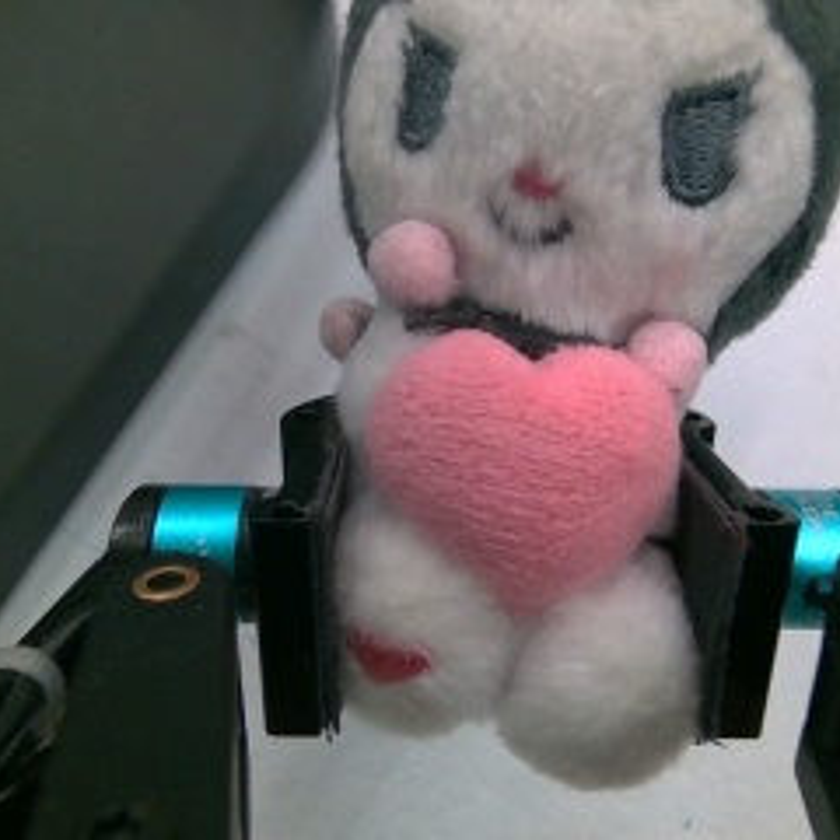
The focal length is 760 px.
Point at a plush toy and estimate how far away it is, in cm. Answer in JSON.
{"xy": [593, 145], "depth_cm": 7.6}
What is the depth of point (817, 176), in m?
0.079
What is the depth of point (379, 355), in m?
0.090
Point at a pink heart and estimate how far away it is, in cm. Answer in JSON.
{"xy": [523, 449], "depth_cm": 7.5}
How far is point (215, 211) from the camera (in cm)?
16.7
